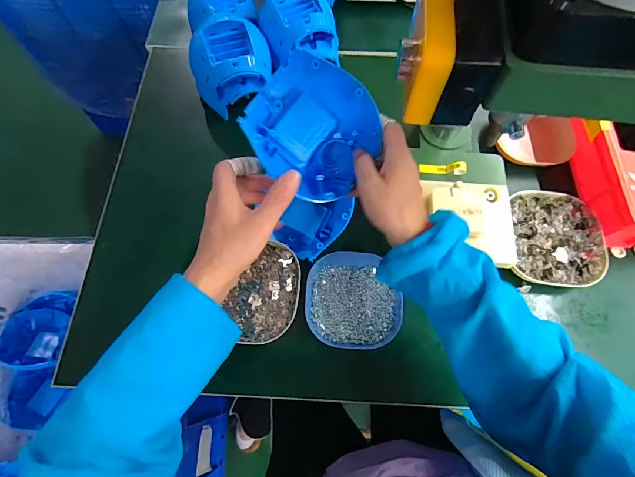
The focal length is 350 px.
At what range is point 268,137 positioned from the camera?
37.6 cm

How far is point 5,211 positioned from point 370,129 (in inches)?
55.55

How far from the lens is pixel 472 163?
521 millimetres

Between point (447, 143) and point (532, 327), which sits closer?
point (532, 327)

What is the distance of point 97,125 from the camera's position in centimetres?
144.7

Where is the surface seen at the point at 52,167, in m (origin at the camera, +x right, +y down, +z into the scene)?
(-1.032, -0.275, 1.363)

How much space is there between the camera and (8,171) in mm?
1304

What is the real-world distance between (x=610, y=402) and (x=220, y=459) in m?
1.049

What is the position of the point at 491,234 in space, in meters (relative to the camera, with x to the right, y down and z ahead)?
(0.225, -0.006, 0.455)

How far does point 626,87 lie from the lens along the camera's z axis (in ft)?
0.700

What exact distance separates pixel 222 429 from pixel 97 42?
1.163 metres

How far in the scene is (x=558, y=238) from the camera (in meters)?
0.503

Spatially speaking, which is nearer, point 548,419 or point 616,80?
point 616,80

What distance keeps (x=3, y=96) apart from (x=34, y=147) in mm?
303

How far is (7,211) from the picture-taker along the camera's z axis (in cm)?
121.9

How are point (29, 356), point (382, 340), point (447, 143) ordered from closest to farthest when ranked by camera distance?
point (382, 340) < point (447, 143) < point (29, 356)

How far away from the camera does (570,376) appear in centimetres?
29.1

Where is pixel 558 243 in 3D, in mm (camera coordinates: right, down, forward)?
(345, 7, 501)

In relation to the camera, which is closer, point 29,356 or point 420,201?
point 420,201

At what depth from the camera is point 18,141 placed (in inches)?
53.96

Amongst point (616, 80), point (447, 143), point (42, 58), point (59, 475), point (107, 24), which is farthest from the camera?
point (42, 58)

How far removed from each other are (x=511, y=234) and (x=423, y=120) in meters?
0.258

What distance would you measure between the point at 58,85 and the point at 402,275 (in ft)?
4.198
